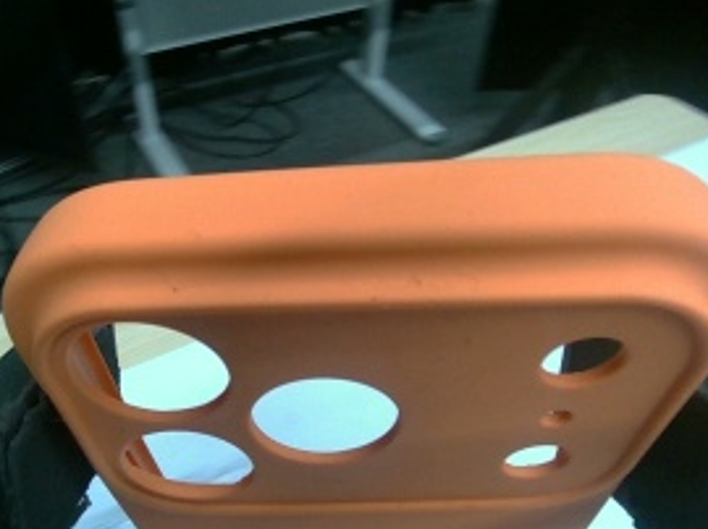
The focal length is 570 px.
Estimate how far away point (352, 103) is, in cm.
182.1
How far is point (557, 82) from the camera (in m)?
1.499
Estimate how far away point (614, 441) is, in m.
0.067
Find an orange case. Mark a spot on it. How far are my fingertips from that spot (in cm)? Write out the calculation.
Where the fingertips would meet: at (336, 339), depth ~ 11.4 cm
Orange case: at (389, 381), depth ~ 5.9 cm
Ahead = object depth - fingertip depth = 5.9 - 11.4 = -5.5 cm
Right of the fingertips ~ 0.1 cm
Down from the fingertips ~ 0.1 cm
Total distance = sqrt(ahead**2 + right**2 + down**2) = sqrt((-5.5)**2 + 0.1**2 + 0.1**2) = 5.5 cm
